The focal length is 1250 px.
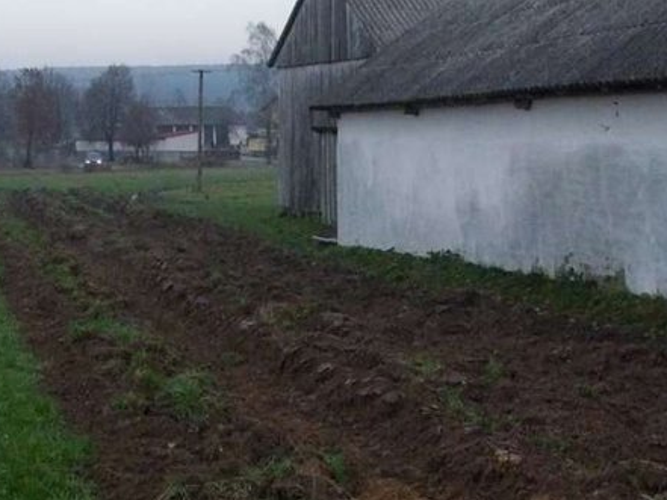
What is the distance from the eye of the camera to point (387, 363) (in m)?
11.0

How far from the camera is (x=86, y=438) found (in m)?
9.01

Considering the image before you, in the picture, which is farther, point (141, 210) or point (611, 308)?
point (141, 210)

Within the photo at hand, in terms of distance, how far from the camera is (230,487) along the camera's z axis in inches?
292

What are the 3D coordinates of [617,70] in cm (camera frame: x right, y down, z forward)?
(339, -215, 1496)

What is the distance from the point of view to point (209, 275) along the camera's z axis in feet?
60.1

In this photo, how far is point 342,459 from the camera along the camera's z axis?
8313 mm

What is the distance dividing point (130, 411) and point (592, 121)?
27.2ft

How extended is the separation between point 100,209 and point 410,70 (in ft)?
54.5

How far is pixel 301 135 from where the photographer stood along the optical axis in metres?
31.7

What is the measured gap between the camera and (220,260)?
21268mm

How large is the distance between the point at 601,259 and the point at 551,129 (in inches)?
82.1

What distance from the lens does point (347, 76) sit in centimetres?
2865

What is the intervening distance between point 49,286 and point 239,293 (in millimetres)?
3228

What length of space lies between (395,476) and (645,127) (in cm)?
782

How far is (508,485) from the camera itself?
7.57 metres

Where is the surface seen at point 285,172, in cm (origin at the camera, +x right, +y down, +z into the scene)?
(-127, -202, 3278)

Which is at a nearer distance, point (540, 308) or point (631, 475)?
point (631, 475)

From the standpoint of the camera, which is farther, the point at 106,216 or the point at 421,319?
the point at 106,216

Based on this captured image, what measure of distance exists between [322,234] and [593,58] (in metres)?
11.9

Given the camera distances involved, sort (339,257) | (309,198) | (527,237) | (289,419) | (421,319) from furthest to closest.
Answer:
(309,198), (339,257), (527,237), (421,319), (289,419)

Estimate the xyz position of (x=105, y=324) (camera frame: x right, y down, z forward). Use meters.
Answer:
(-2.50, 0.81, 13.70)

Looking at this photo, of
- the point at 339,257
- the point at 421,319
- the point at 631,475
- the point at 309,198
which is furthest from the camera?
the point at 309,198
